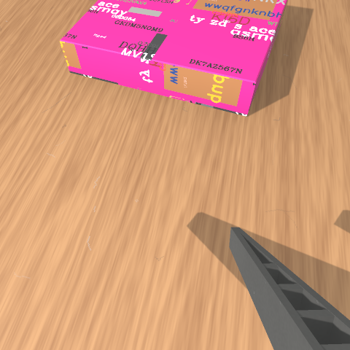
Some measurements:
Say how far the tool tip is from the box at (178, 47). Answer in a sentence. The gap between the jaw tips and the box is about 17.5 cm.
